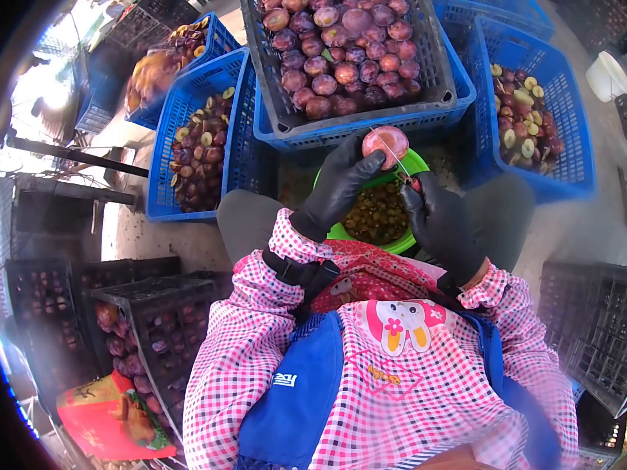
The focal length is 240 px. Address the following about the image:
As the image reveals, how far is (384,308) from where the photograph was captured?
0.280 m

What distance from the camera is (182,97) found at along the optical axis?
2.353ft

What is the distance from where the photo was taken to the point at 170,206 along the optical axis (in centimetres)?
75.2

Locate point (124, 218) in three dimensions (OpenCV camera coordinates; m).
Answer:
(-1.171, -0.107, 1.137)

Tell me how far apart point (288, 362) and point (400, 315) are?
0.149 metres

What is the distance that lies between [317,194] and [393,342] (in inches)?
8.11

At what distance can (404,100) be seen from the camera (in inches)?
18.49

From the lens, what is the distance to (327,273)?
1.144 ft

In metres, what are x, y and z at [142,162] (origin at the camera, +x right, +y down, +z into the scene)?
(-1.031, -0.422, 1.109)

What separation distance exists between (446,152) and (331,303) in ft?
1.996

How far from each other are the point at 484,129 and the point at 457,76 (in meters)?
0.151

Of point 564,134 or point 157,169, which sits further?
point 157,169

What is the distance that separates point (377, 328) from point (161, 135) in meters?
0.877

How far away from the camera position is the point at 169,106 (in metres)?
0.673

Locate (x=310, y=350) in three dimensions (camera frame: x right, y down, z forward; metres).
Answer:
(-0.007, 0.129, 0.248)

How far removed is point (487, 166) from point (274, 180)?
65.3 centimetres

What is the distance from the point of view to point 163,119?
67.2 centimetres

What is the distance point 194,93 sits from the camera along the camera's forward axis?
74.7cm

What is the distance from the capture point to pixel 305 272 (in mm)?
351
